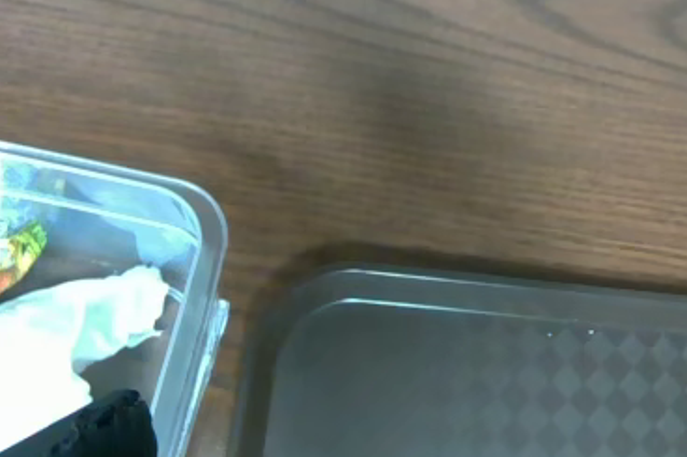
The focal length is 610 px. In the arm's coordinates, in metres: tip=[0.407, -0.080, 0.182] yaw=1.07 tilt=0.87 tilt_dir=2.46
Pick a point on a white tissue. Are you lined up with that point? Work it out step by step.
White tissue: pixel (4, 385)
Going straight down, the gripper lands at: (334, 443)
Offset right in the image ≈ -0.127 m
Offset up in the image ≈ 0.017 m
Image right, in the arm's axes = (cos(yaw), sin(yaw)) = (cos(1.07), sin(1.07)) = (0.480, 0.877)
Image up, in the arm's axes = (-sin(yaw), cos(yaw)) = (-0.877, 0.480)
Move = offset right * image right + offset up * image up = -0.127 * (0.480, 0.877) + 0.017 * (-0.877, 0.480) = (-0.076, -0.103) m
Goal = tip + move = (0.407, -0.080) + (-0.076, -0.103) = (0.331, -0.183) m
Length of the move = sqrt((-0.076)^2 + (-0.103)^2) = 0.128 m
Lined up (within 0.02 m)? 0.128 >= 0.02, so no
